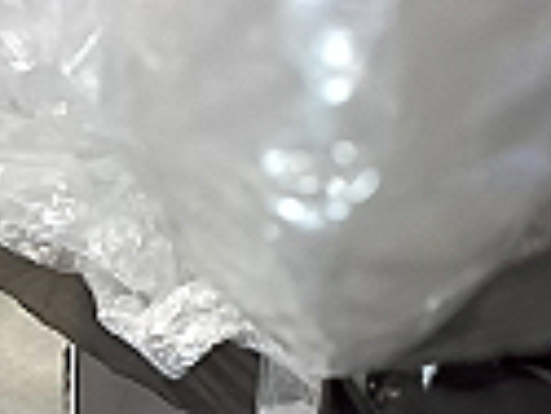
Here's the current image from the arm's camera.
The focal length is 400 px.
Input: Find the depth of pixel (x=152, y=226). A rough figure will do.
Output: roughly 15 cm
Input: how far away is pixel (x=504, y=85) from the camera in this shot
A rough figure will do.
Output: roughly 9 cm
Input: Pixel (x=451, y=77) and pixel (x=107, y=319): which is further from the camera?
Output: pixel (x=107, y=319)
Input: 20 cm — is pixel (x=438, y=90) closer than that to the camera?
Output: yes
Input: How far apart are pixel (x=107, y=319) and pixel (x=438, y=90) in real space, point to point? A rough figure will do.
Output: roughly 15 cm
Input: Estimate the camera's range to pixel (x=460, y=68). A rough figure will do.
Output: roughly 9 cm
